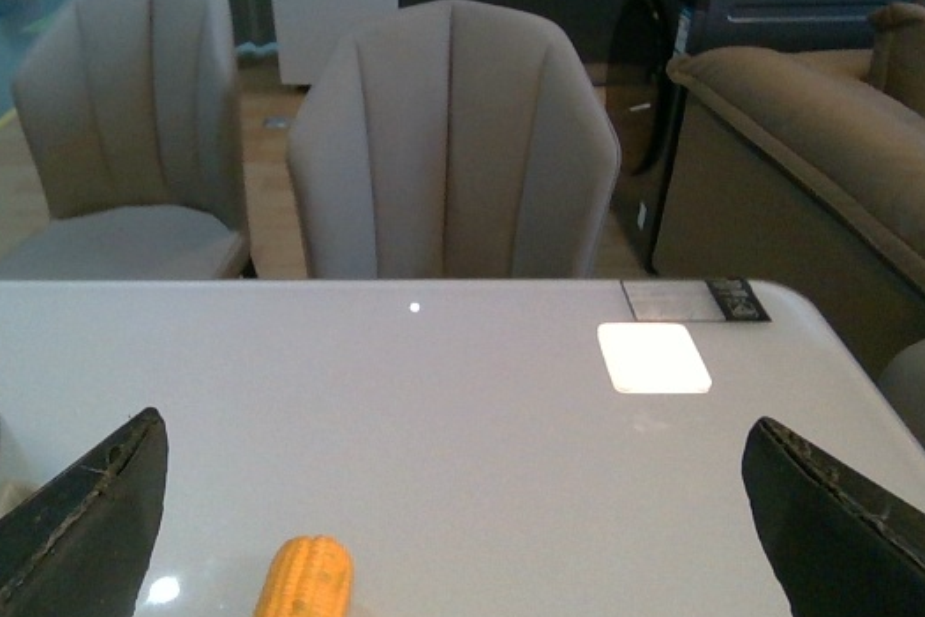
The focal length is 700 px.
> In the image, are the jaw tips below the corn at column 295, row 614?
no
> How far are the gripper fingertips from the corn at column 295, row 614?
about 32.7 centimeters
